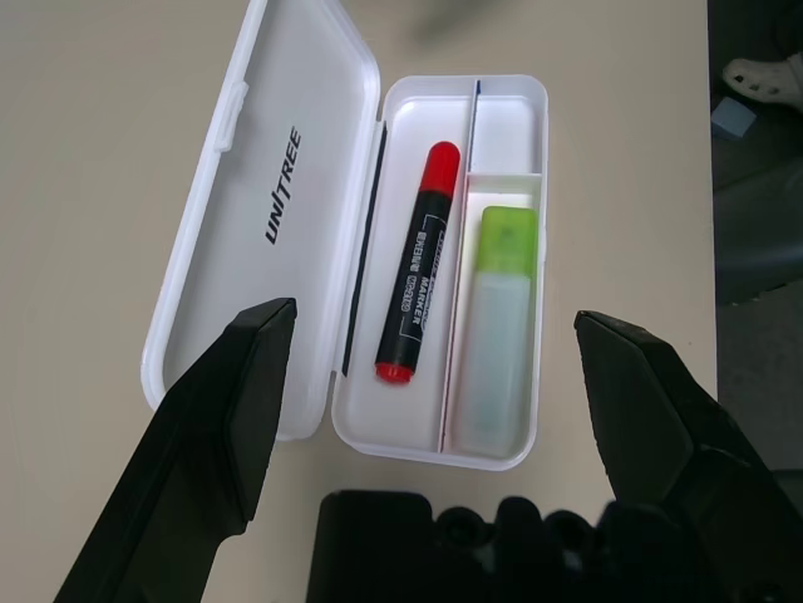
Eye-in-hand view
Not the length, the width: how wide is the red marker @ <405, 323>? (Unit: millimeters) Just about 17 mm.
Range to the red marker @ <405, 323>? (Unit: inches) Somewhere near 8.7 in.
